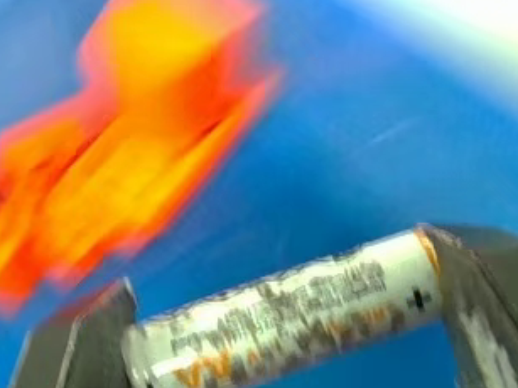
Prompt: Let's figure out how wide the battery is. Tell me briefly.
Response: Somewhere near 1.4 cm.

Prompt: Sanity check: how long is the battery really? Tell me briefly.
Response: About 4.6 cm.

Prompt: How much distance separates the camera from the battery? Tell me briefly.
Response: 9.2 cm from the camera.

